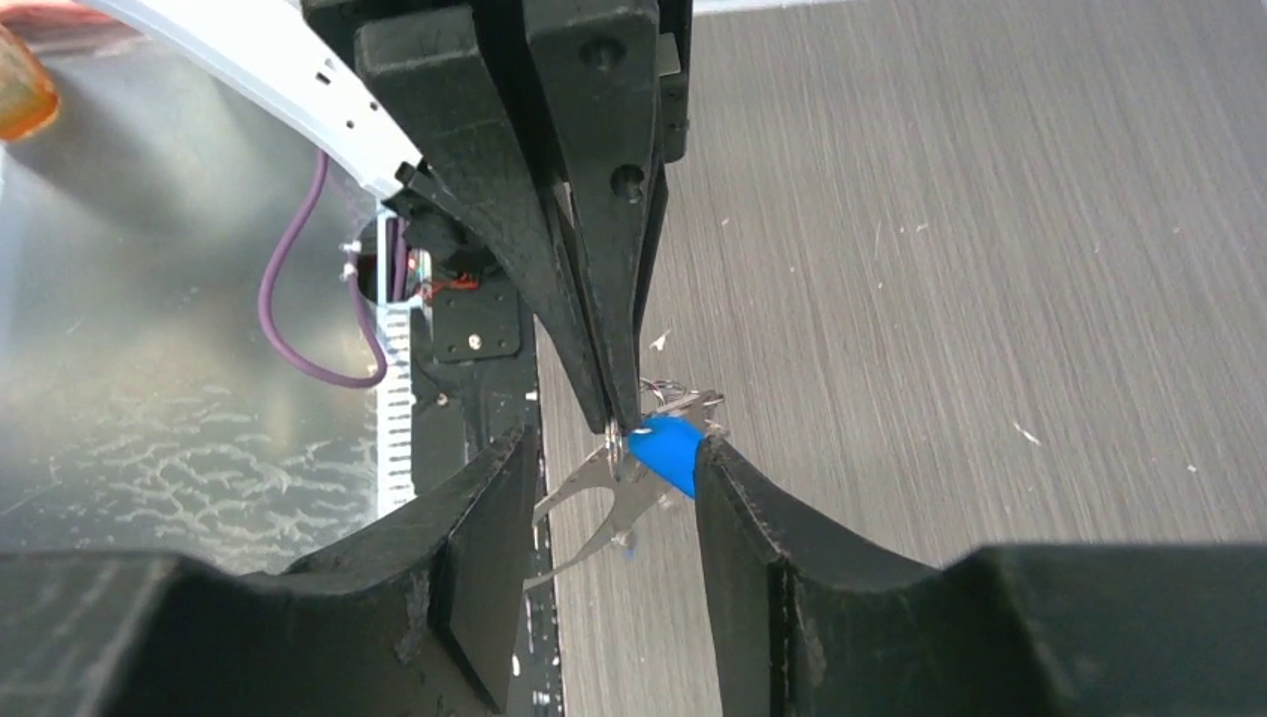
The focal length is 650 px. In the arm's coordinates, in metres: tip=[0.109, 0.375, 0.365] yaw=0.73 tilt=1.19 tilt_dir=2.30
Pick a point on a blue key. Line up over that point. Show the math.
Blue key: at (667, 447)
Going straight down, the gripper lands at: (619, 537)
Offset right in the image ≈ 0.015 m
Offset up in the image ≈ 0.008 m
Image right, in the arm's axes = (cos(yaw), sin(yaw)) = (cos(0.73), sin(0.73)) = (0.745, 0.667)
Image up, in the arm's axes = (-sin(yaw), cos(yaw)) = (-0.667, 0.745)
Move = offset right × image right + offset up × image up = 0.015 × (0.745, 0.667) + 0.008 × (-0.667, 0.745) = (0.006, 0.016) m
New position = tip + move = (0.109, 0.375) + (0.006, 0.016) = (0.115, 0.391) m
Length of the move = √(0.006² + 0.016²) = 0.017 m
Lined up to begin with (within 0.02 m)? 0.017 < 0.02, so yes
